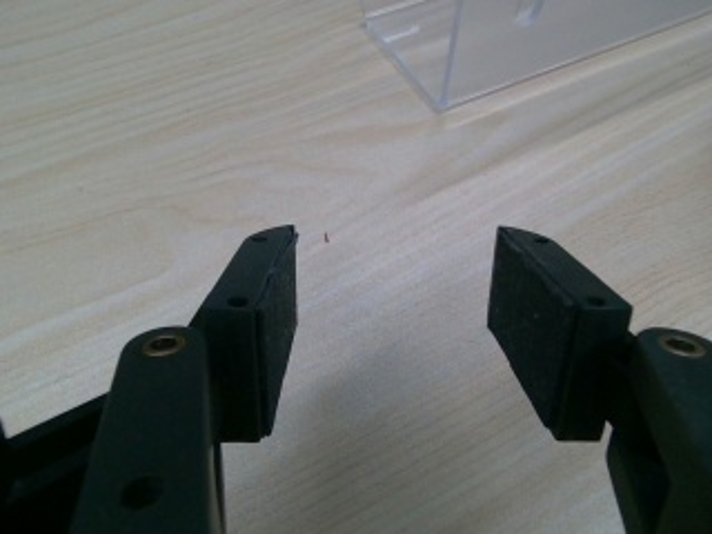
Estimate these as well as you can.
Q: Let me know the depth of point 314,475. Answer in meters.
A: 0.117 m
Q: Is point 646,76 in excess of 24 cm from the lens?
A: No
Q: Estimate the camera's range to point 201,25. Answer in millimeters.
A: 209 mm
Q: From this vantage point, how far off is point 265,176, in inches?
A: 6.5 in
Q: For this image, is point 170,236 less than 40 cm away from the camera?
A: Yes
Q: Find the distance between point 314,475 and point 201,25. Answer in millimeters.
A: 189 mm
